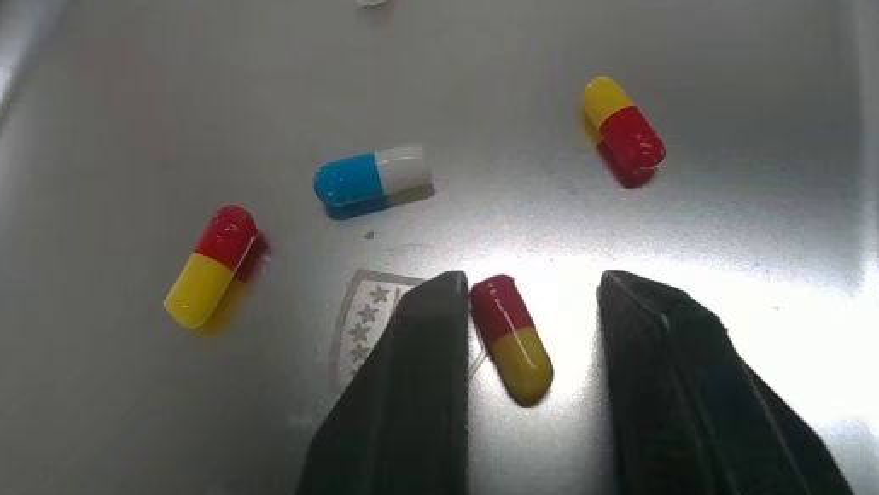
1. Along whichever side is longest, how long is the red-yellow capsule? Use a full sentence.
In the real world, the longest dimension of the red-yellow capsule is about 2.0cm.
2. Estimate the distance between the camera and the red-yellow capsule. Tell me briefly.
The red-yellow capsule lies at roughly 9.8cm from the camera.
